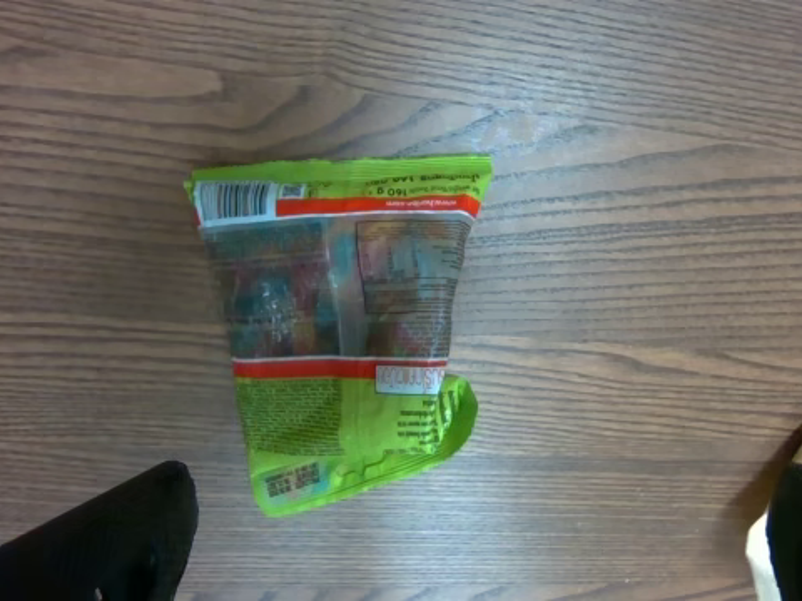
Q1. lateral delta fingertips to the flat green pouch
Reply in plain English.
A1. Taken left-right from the claw, the flat green pouch is located 5.7 cm to the left.

Q2. How far forward, along the gripper's axis, is the flat green pouch from the tips of the jaws? Reply in plain English.
A2. To be level with the flat green pouch, the gripper must still advance 14.6 cm.

